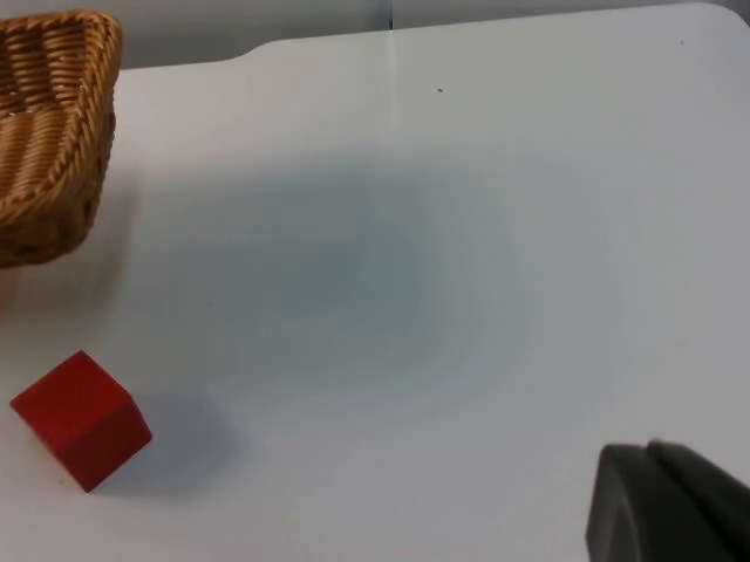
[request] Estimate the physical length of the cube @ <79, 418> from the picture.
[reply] 6.8 centimetres
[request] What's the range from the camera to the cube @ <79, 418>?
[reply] 39.2 centimetres
